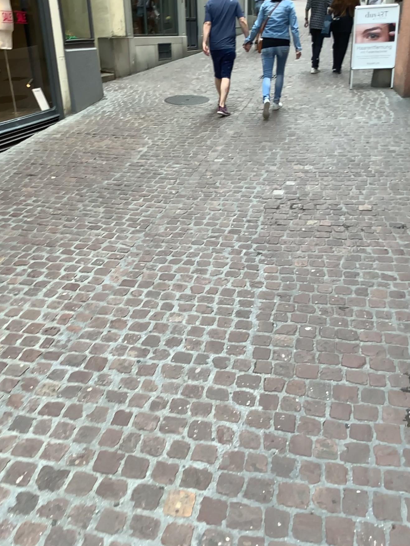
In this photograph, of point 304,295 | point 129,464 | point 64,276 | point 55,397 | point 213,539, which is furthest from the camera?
point 64,276

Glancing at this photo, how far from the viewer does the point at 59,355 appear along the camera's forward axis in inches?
96.2

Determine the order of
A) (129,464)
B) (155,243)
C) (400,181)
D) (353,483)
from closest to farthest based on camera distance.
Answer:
(353,483) → (129,464) → (155,243) → (400,181)

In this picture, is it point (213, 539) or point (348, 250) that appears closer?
point (213, 539)

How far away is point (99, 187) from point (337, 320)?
275cm

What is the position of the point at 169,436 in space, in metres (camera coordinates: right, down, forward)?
(-0.14, 0.65, 1.95)

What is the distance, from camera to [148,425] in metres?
2.01

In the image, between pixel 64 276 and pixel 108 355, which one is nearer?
pixel 108 355

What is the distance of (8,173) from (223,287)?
10.3 ft

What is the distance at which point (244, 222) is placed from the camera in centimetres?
374

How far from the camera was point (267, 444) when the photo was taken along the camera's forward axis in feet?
6.25

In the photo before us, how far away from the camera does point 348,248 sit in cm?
330

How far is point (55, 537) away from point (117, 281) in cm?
166

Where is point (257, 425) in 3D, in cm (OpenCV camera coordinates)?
(21, 61, 199)

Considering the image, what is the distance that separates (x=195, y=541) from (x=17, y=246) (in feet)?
8.43

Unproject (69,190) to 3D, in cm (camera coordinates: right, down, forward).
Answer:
(-124, -75, 450)

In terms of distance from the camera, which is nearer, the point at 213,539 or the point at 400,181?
the point at 213,539

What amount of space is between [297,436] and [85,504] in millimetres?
820

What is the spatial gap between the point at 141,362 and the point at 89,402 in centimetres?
32

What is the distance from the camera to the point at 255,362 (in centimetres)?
233

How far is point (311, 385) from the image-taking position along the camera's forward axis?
7.14 feet

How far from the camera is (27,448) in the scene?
76.2 inches

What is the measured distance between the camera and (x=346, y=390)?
7.01 feet
